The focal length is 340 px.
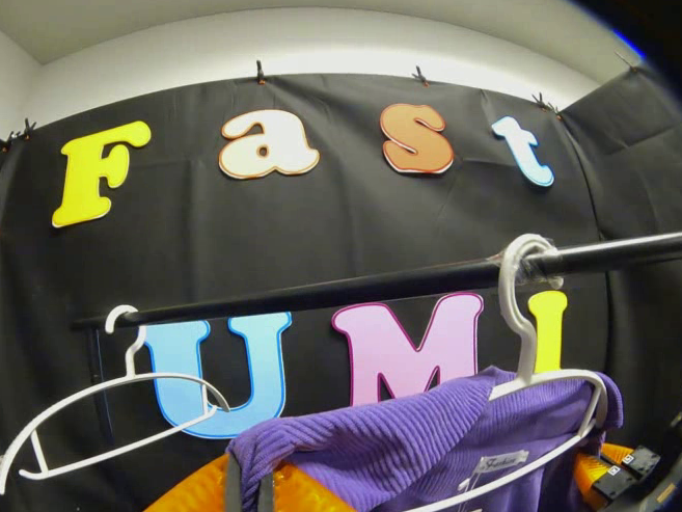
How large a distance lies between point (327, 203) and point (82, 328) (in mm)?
571

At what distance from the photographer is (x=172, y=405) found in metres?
0.559

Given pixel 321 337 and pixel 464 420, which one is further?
pixel 321 337

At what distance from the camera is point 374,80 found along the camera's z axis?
2.958 ft

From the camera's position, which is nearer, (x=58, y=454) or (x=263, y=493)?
(x=263, y=493)

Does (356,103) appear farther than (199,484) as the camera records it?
Yes

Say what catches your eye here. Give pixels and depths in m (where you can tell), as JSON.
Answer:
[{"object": "purple ribbed garment", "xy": [414, 440], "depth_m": 0.127}, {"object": "black rail", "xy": [392, 286], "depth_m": 0.202}, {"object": "empty white hanger", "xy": [103, 420]}]

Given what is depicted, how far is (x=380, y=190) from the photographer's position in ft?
2.560

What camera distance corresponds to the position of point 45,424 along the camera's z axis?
1.614 ft

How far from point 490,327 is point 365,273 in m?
0.350

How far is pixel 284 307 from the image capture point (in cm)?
22.9

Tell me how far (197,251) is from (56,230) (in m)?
0.415

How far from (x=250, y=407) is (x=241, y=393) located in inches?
1.59

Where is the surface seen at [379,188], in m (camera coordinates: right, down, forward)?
(0.097, -0.182, 0.781)

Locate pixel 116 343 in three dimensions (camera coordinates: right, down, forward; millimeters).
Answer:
(-488, 213, 585)

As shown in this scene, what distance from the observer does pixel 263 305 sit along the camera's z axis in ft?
0.770

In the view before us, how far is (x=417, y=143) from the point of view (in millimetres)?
846

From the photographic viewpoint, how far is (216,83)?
80.9 cm
